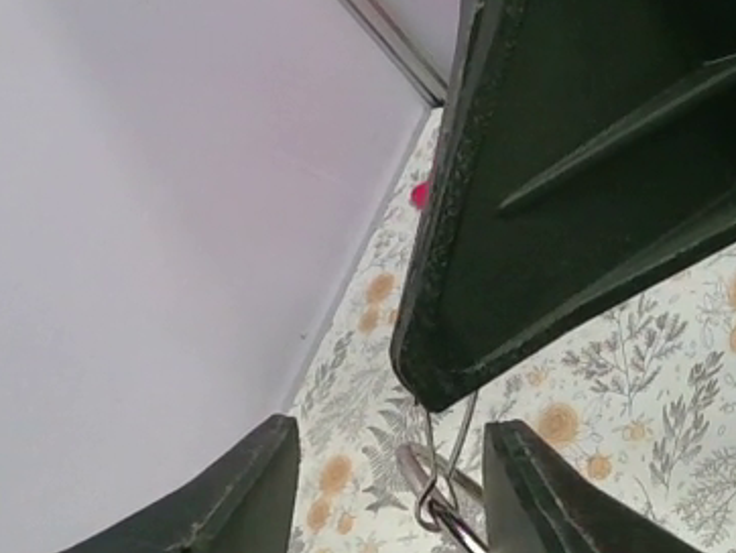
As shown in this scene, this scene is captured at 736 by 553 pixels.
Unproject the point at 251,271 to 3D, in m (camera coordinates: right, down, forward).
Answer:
(-0.126, -0.004, 0.865)

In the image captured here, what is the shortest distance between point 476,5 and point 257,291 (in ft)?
2.464

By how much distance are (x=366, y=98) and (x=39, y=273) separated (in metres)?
0.436

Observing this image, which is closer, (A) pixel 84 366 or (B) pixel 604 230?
(B) pixel 604 230

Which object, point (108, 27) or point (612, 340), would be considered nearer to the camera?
point (612, 340)

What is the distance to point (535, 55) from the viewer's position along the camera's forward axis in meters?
0.131

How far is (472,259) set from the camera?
135mm

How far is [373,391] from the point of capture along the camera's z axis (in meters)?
0.786

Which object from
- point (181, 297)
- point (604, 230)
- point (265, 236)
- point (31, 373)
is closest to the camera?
point (604, 230)

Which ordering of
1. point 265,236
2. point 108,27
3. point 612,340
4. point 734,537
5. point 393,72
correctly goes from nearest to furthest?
1. point 734,537
2. point 612,340
3. point 108,27
4. point 265,236
5. point 393,72

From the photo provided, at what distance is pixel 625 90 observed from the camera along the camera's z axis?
133 millimetres

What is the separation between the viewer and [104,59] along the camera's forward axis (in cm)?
75.7

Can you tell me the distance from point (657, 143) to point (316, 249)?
79.5 centimetres

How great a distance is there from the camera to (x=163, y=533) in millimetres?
87

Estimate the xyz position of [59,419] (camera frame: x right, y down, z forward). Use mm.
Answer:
(-283, 133, 732)

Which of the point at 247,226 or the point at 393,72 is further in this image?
the point at 393,72

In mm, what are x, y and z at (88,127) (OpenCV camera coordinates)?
(-256, -136, 748)

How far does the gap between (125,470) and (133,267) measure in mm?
199

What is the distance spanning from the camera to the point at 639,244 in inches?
5.42

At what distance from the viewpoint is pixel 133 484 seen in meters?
0.778

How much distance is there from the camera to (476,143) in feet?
0.432

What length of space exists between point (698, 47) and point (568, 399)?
20.57 inches

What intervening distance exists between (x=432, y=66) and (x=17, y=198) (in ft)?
1.704
